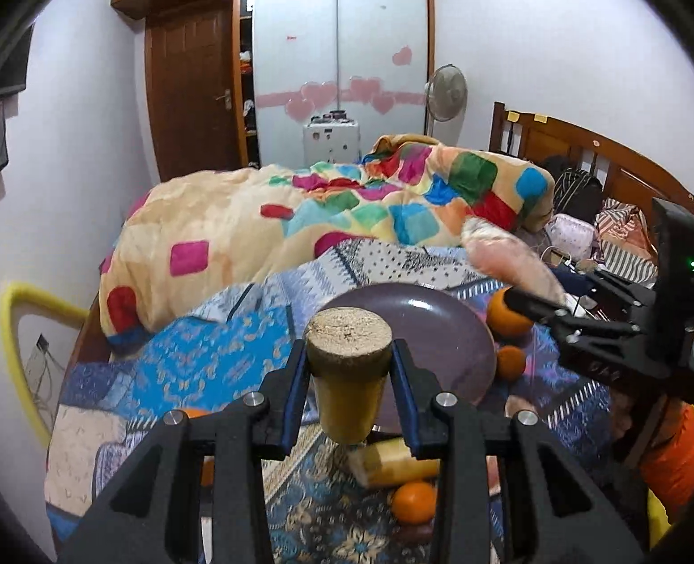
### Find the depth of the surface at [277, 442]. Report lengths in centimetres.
6.3 centimetres

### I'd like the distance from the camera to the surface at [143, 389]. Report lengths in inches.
9.1 inches

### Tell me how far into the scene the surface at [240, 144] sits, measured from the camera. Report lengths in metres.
1.662 metres

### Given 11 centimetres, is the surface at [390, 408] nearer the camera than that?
no

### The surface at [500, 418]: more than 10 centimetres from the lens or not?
no

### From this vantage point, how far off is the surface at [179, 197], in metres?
0.601 metres

